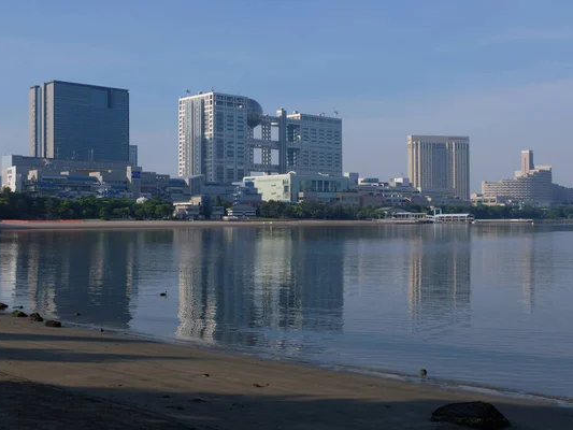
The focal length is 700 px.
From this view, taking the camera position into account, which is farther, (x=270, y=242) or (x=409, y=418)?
(x=270, y=242)

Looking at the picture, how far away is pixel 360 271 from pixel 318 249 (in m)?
21.5

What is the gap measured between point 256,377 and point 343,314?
11.3 meters

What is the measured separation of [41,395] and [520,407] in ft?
24.4

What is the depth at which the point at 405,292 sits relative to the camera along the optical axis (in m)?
30.2

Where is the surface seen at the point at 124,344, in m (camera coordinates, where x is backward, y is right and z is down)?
(-16.39, -3.80, 3.03)

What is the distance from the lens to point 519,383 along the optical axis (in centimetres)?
1391

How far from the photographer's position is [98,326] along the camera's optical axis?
20314mm

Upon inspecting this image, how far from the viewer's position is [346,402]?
11016 millimetres

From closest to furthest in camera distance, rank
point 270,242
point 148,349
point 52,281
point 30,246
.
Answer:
point 148,349
point 52,281
point 30,246
point 270,242

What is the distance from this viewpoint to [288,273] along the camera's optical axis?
38.8m

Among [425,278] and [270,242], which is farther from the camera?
[270,242]

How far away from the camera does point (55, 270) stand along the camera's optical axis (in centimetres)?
3942

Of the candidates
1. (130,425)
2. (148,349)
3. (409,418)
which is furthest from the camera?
(148,349)

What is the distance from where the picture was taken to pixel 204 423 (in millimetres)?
9085

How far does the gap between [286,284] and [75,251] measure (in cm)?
3020

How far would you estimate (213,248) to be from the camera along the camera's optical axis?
63.5m

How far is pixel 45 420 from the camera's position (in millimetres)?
8507

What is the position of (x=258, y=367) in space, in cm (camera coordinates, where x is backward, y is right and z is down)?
(-1407, -56, 305)

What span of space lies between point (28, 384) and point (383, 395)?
5.66 m

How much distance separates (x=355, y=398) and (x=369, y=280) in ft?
80.2

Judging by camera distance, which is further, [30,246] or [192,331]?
[30,246]

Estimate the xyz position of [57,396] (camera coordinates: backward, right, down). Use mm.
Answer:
(-9903, -3238, 2563)
